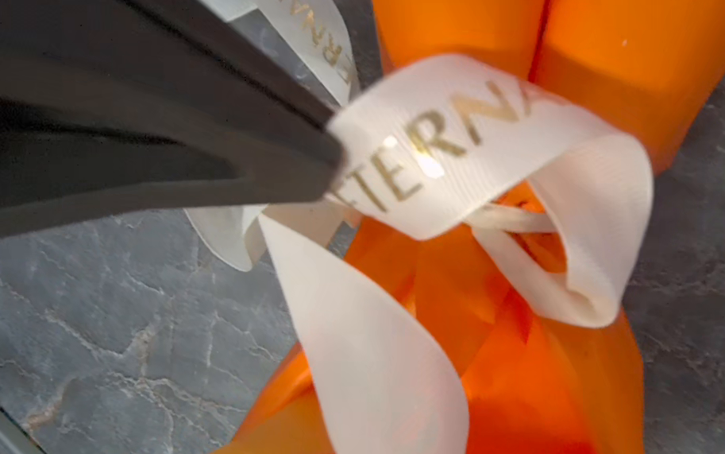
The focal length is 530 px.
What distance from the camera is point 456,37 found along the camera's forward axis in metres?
0.101

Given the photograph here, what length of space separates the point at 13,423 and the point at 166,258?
0.140m

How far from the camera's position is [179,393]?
9.90 inches

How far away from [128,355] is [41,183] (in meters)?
0.187

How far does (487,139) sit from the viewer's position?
0.286ft

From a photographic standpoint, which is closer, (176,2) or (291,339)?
(176,2)

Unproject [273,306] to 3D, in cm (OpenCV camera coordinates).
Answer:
(-3.5, 3.2, 22.9)

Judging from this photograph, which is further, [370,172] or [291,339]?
[291,339]

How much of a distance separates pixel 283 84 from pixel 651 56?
2.76 inches

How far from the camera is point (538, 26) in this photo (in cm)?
10.8

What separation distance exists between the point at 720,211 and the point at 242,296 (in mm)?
184

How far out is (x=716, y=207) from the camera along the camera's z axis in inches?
5.88

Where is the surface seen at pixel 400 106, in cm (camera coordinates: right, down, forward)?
(0.7, -1.8, 9.1)

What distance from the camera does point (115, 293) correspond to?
27.6 centimetres

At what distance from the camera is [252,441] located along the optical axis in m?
0.120

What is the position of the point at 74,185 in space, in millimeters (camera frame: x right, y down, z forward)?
(-48, -6, 102)

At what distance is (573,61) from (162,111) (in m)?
0.075

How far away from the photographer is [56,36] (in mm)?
74

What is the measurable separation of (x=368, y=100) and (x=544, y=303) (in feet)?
0.181

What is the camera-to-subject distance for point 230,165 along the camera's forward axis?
0.101 metres
